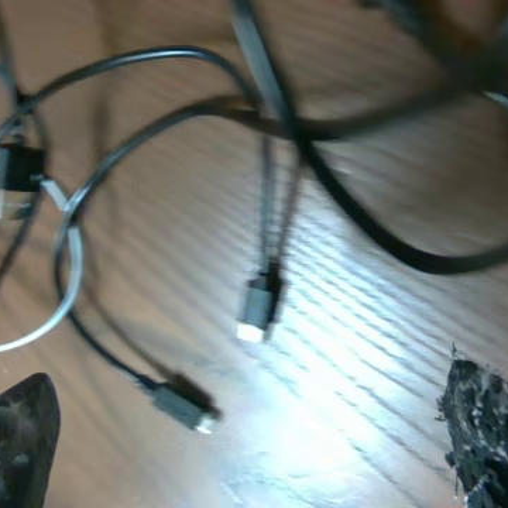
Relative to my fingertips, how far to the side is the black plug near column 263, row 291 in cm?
right by 0.8 cm
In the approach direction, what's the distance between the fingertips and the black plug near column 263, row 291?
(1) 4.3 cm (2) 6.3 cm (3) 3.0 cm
2
